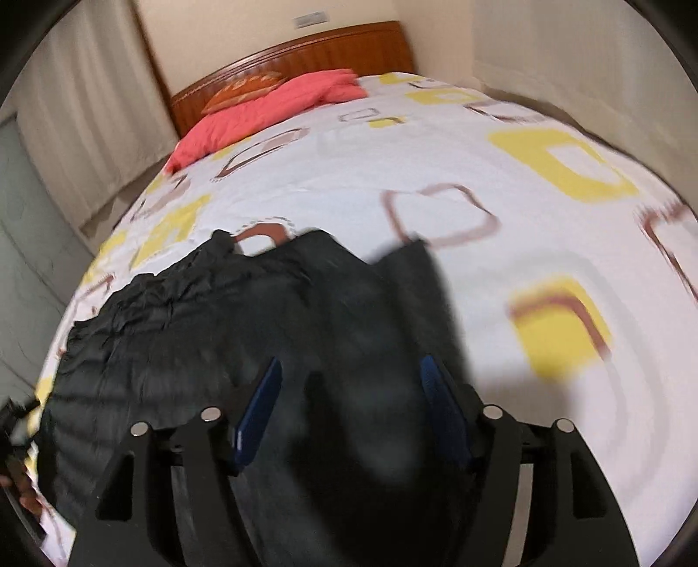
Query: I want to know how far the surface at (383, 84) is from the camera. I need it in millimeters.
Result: 883
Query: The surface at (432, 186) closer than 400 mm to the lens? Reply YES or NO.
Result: YES
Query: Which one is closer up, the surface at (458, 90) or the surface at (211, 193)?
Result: surface at (211, 193)
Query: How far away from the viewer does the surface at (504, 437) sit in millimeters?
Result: 59
